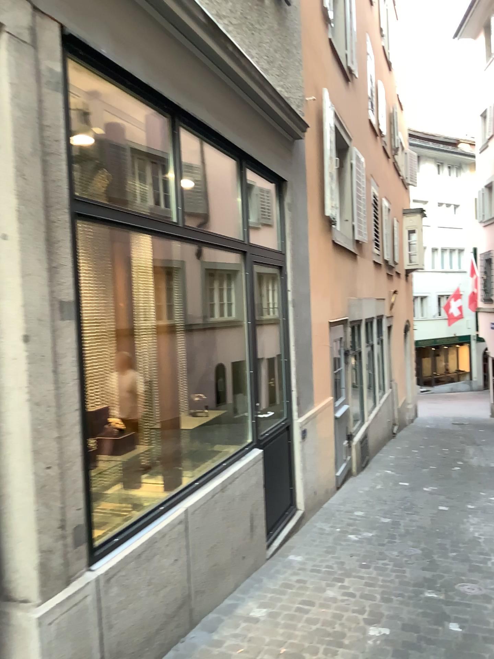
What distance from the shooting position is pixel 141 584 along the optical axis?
101 inches

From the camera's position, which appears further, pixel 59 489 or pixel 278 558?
pixel 278 558

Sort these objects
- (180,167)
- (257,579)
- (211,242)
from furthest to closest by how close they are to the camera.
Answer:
1. (257,579)
2. (211,242)
3. (180,167)

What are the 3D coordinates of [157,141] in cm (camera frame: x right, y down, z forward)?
(-51, -103, 304)

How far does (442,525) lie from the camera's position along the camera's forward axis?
4.90m

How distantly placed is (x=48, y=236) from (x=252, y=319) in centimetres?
229

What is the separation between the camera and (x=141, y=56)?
109 inches

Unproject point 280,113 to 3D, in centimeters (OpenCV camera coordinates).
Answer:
(28, -182, 465)

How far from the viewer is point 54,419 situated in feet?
6.91

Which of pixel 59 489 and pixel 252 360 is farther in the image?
pixel 252 360

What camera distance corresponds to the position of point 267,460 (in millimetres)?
4434

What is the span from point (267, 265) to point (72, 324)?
241cm

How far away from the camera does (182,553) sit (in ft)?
9.75

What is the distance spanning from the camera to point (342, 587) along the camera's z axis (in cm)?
360

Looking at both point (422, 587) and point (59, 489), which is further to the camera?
point (422, 587)

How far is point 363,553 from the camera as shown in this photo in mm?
4223

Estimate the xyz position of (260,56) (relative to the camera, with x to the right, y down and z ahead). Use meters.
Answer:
(0.10, -2.18, 4.40)

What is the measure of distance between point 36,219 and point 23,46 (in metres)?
0.63

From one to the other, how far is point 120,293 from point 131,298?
0.37ft

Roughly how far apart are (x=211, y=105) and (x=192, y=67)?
294 millimetres

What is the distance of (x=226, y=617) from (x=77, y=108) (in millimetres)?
2854

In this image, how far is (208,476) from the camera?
341cm

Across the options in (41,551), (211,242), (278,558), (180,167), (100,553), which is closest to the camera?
(41,551)
